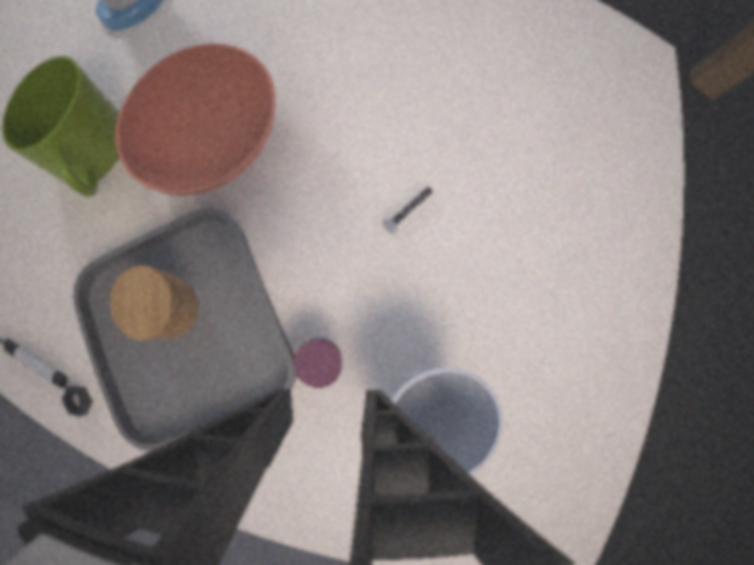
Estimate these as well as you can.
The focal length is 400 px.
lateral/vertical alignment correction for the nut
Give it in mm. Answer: 259 left, 76 down
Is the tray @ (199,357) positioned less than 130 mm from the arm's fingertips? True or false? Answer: false
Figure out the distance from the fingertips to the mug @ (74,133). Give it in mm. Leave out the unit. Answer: 289
